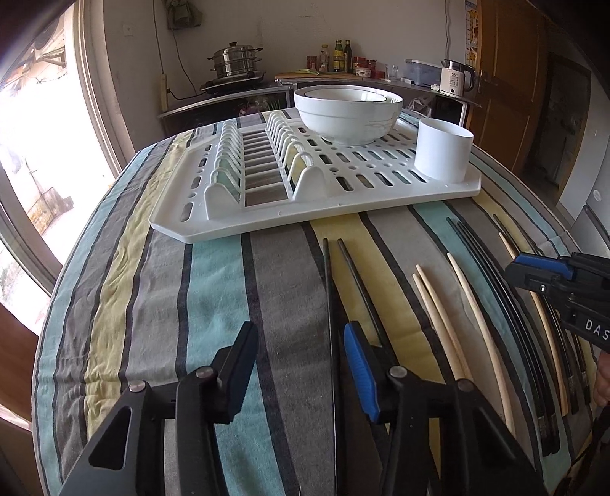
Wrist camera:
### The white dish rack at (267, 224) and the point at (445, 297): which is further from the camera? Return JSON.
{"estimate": "white dish rack at (267, 224)"}

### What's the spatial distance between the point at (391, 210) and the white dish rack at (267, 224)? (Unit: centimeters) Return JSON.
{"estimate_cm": 11.5}

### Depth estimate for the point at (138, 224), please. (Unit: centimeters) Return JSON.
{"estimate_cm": 22.0}

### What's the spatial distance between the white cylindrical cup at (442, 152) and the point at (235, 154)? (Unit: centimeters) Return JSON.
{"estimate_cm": 24.5}

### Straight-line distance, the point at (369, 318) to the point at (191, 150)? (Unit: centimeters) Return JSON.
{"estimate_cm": 36.9}

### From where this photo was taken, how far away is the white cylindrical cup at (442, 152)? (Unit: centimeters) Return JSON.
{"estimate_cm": 19.7}

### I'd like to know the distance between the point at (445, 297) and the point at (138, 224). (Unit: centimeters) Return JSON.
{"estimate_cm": 31.0}

